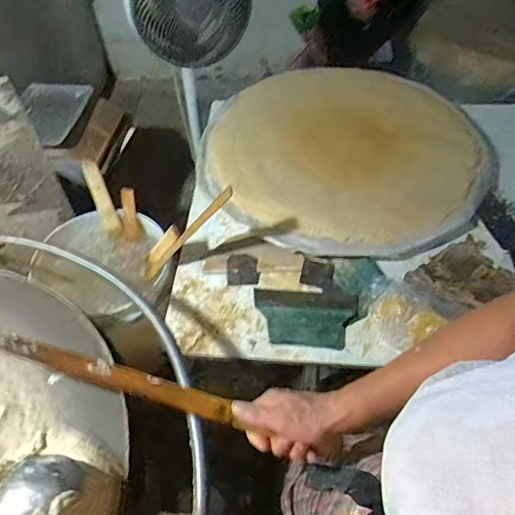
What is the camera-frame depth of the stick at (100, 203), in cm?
102.3
